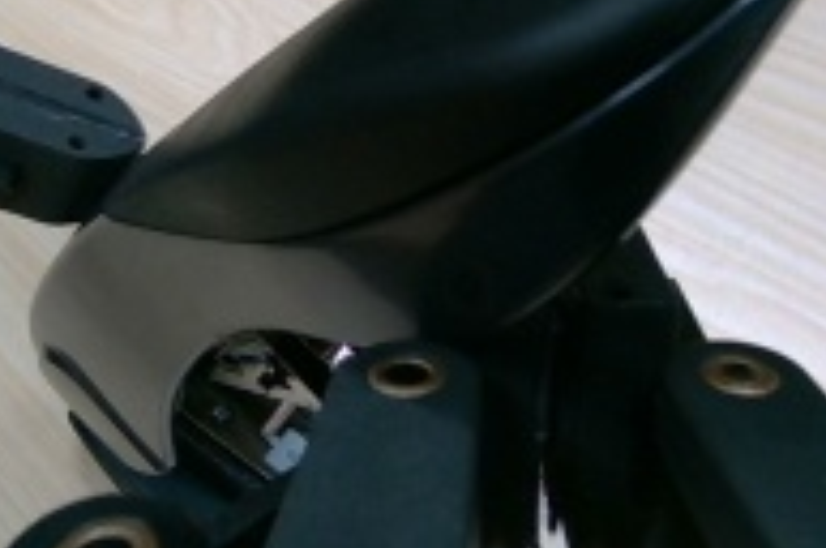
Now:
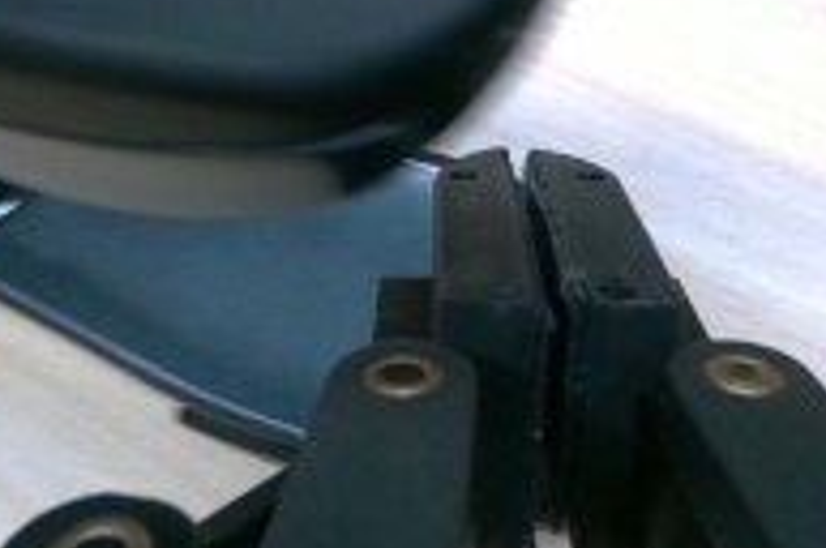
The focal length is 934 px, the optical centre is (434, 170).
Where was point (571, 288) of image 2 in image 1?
on the gripper
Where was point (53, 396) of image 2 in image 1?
out of view
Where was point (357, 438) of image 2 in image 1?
on the gripper
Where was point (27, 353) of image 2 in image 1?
out of view
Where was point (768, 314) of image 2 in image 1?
out of view
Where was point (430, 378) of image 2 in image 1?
on the gripper
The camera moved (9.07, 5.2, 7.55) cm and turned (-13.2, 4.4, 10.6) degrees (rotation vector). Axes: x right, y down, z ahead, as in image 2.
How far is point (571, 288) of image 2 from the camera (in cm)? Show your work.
Match in image 1: it moves with the camera, so can't triangulate
Estimated depth ≈ 7.9 cm
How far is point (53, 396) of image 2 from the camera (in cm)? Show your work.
Match in image 1: out of view, so can't triangulate
Estimated depth ≈ 14.6 cm
